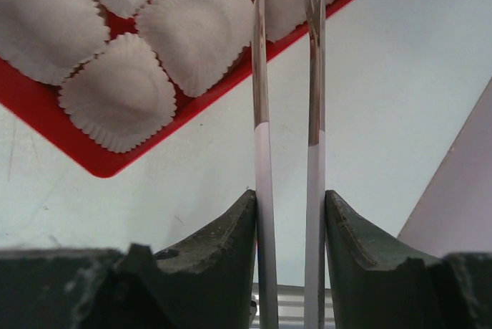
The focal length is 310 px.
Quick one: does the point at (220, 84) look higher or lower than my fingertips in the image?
Higher
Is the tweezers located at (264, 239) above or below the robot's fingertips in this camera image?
Below
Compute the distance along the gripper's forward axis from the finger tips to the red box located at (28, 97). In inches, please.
3.2 in
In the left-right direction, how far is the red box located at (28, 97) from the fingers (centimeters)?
Left: 17.9 cm
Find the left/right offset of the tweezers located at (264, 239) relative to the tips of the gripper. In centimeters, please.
Left: 1.0 cm
